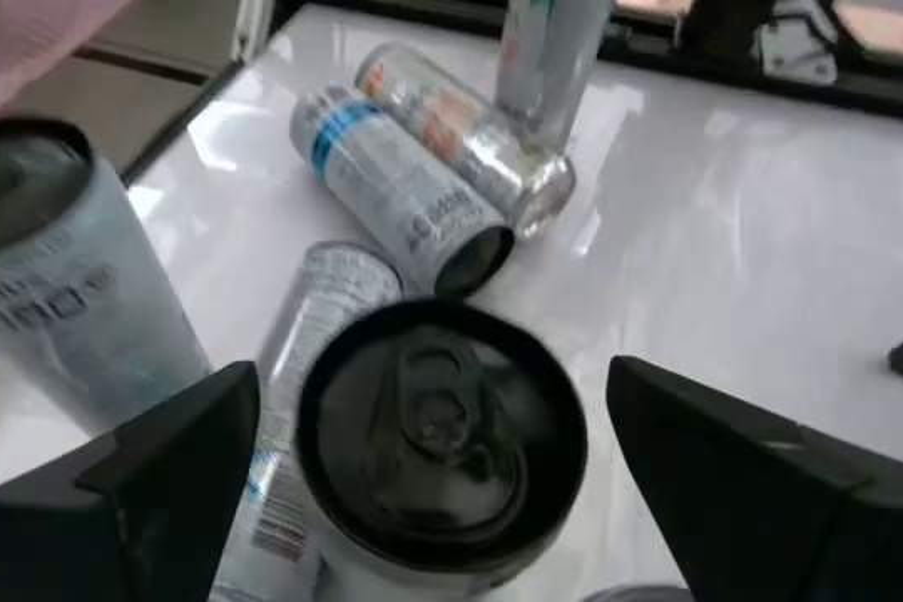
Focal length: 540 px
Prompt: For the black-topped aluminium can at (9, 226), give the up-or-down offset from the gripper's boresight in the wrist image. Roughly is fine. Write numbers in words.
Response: One inch up

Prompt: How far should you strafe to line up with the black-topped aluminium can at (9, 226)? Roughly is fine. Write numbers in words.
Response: Four inches left

